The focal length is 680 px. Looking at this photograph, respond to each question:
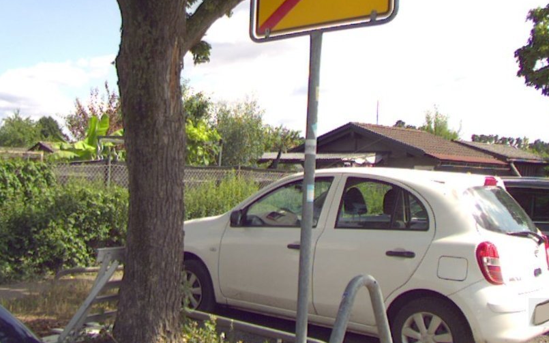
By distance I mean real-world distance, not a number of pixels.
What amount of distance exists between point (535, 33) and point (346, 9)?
530 inches

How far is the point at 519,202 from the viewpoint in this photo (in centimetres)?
619

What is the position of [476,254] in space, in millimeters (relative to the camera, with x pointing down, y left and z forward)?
(581, -1429, 5185)

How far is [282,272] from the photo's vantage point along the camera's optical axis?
6.05 metres

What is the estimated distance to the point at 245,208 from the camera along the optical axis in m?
6.24

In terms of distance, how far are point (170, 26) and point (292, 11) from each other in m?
0.89

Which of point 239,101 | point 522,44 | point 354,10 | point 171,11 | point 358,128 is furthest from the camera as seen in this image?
point 358,128

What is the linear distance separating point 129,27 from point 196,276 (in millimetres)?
2892

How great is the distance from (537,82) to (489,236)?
1108cm

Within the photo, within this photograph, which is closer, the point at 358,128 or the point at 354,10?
the point at 354,10

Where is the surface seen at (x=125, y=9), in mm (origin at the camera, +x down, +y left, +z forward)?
(-1056, 1006, 4485)

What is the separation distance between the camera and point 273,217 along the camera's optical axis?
645 cm

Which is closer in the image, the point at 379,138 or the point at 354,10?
the point at 354,10

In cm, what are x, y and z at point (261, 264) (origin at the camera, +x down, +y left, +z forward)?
(80, 13, 617)

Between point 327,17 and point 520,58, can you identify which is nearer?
point 327,17

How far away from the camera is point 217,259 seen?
21.3ft

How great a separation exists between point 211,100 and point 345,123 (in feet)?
16.8

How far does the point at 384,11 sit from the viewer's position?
3.42 metres

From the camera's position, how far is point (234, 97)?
21.7m

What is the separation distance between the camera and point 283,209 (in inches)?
260

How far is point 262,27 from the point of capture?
4.22 m

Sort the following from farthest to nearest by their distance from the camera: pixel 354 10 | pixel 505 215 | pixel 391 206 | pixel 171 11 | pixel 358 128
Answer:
pixel 358 128
pixel 505 215
pixel 391 206
pixel 171 11
pixel 354 10

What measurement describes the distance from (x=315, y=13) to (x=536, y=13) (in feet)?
48.3
